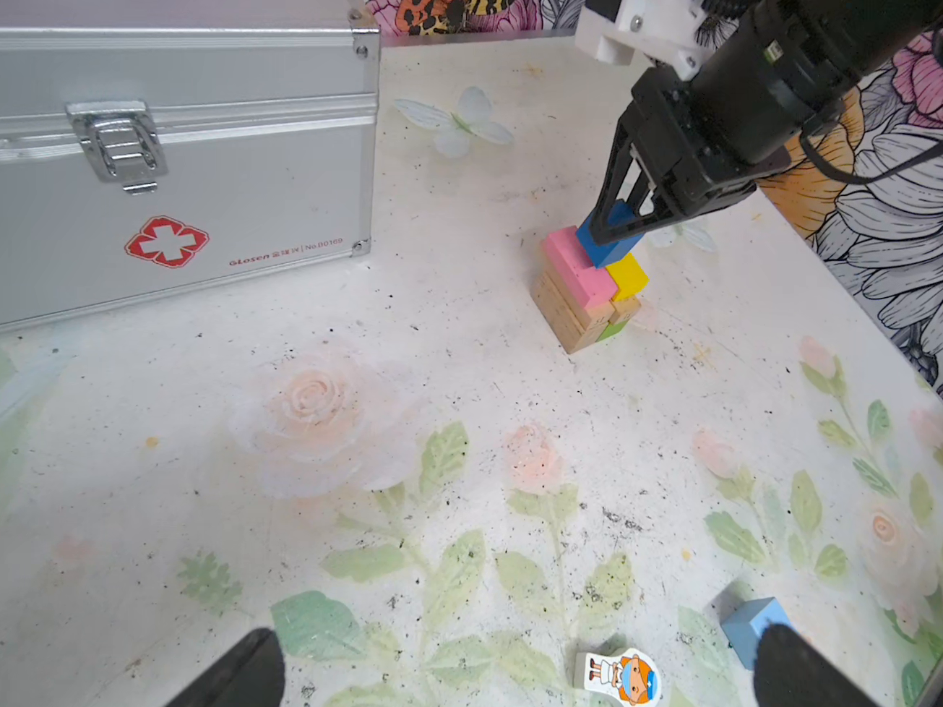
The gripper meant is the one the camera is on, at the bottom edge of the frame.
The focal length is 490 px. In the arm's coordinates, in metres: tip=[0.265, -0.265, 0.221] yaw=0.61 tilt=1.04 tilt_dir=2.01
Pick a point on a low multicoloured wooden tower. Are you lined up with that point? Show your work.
Low multicoloured wooden tower: at (584, 292)
Going straight down, the gripper lands at: (407, 685)
Error right in the picture ≈ 0.094 m
Error up in the picture ≈ 0.231 m
Picture right, in the arm's axes = (cos(yaw), sin(yaw)) = (cos(0.61), sin(0.61)) = (0.820, 0.573)
Picture up, in the arm's axes = (-sin(yaw), cos(yaw)) = (-0.573, 0.820)
Move = error right × picture right + error up × picture up = 0.094 × (0.820, 0.573) + 0.231 × (-0.573, 0.820) = (-0.055, 0.243) m
Goal = tip + move = (0.265, -0.265) + (-0.055, 0.243) = (0.210, -0.022) m
Distance to move = √((-0.055)² + 0.243²) = 0.249 m
Lined up (within 0.02 m)? 0.249 ≥ 0.02, so no
